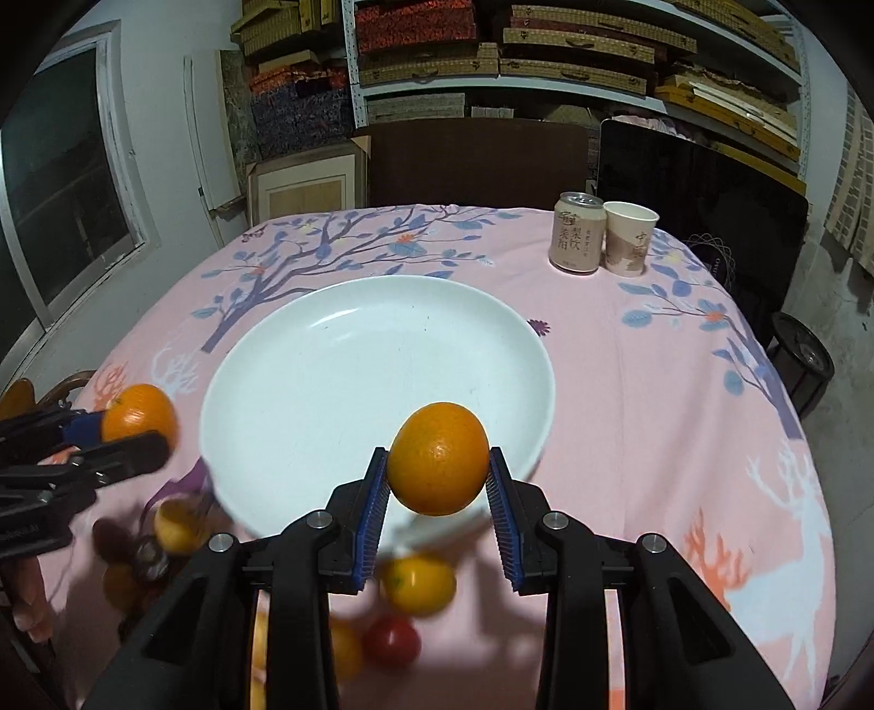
<question>With sorted(objs, key=lambda o: -o.x), would the paper cup appear before or after a detection at the image's centre column?</question>
<answer>before</answer>
<question>To make the paper cup as far from the camera as the small orange fruit seen at x=438, y=457, which way would the paper cup need to move, toward the camera or away from the camera?</question>
<answer>toward the camera</answer>
<question>If the small orange fruit seen at x=438, y=457 were spun around to face directly toward the paper cup, which side of the picture would it be facing, left or right?</question>
<answer>right</answer>
<question>Stretching a string straight from the camera to each, which of the small orange fruit seen at x=438, y=457 or the paper cup needs more string?</question>
<answer>the paper cup</answer>
